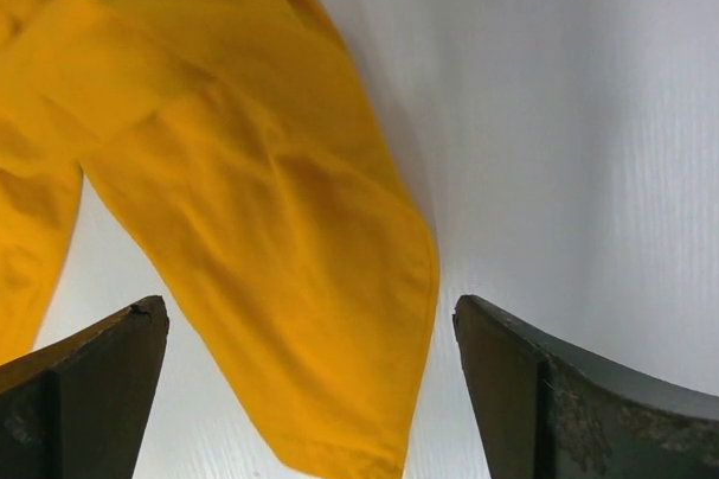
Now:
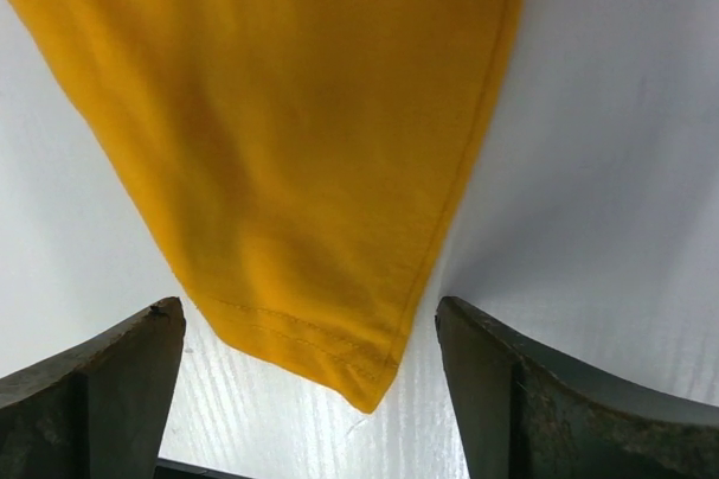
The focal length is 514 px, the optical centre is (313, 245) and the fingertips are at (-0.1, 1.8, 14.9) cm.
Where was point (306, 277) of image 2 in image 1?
[338, 419]
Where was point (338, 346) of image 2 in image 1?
[361, 462]
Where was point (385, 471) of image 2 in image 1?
out of view
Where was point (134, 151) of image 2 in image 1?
[229, 350]
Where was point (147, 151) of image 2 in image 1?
[241, 355]
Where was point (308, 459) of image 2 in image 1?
out of view
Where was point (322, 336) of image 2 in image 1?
[350, 455]
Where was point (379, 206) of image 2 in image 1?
[378, 373]
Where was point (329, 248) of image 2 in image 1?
[351, 399]
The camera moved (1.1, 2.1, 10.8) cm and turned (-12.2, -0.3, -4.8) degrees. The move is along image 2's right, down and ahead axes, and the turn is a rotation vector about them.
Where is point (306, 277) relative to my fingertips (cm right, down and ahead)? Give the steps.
In image 1: (338, 419)
Lens distortion: small
Corrected for the turn = (338, 419) rotated by (12.2, 0.3, 4.8) degrees = (330, 305)
Parallax in y = 305 - 277 = 28 px
Pixels from centre = 305 - 245 = 60 px
Depth = (focal length * move down - pixels from centre * move ahead) / parallax = (514 * 2.1 - 60 * 10.8) / 28 = (1079.4 - 648) / 28 = 431.4 / 28 = 15.4 cm
Right of the camera = (x - centre x) * depth / focal length = (306 - 313) * 15.4 / 514 = -0.2 cm
Down from the camera = (y - centre y) * depth / focal length = (277 - 245) * 15.4 / 514 = 1.0 cm
From the fingertips = (right, down, depth) - fingertips = (-0.2, 1.0, 15.4) - (-0.1, 1.8, 14.9) = (-0.1, -0.8, 0.5) cm
Between the fingers? maybe
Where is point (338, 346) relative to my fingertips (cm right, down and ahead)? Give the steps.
In image 1: (361, 462)
Lens distortion: small, but the parallax is too slight for a reliable depth
Estimated depth ~ 16.9 cm
Right of the camera = (x - centre x) * depth / focal length = (338 - 313) * 16.9 / 514 = 0.8 cm
Down from the camera = (y - centre y) * depth / focal length = (346 - 245) * 16.9 / 514 = 3.3 cm
From the fingertips = (right, down, depth) - fingertips = (0.8, 3.3, 16.9) - (-0.1, 1.8, 14.9) = (0.9, 1.5, 2.0) cm
Between the fingers? no
